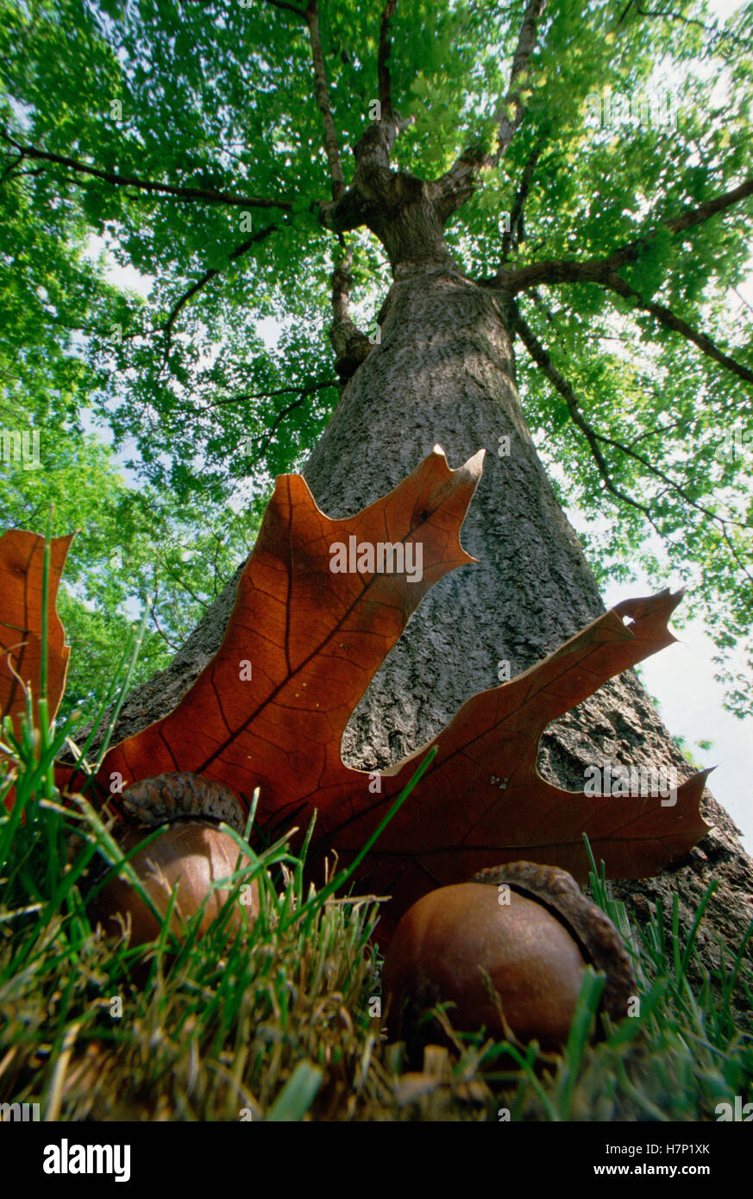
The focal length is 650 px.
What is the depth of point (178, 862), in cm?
7.1
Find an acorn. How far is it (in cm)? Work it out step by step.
Location: (510, 951)
Edge pixels: (385, 970), (623, 944)
Apparent size = √((623 − 385)² + (970 − 944)²) = 239 px
Real size ≈ 2.4 cm
Depth = focal length × real size ÷ apparent size = 650 × 2.4 ÷ 239 = 6.5 cm
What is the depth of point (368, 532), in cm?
8.2
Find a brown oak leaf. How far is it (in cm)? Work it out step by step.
Location: (329, 673)
Edge pixels: (223, 639), (703, 826)
Apparent size = √((703 − 223)² + (826 − 639)²) = 515 px
Real size ≈ 7.0 cm
Depth = focal length × real size ÷ apparent size = 650 × 7.0 ÷ 515 = 8.8 cm
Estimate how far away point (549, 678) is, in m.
0.086
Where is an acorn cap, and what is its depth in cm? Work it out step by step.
Location: (575, 923)
Edge pixels: (517, 863), (635, 993)
Apparent size = √((635 − 517)² + (993 − 863)²) = 176 px
Real size ≈ 1.9 cm
Depth = focal length × real size ÷ apparent size = 650 × 1.9 ÷ 176 = 7.0 cm
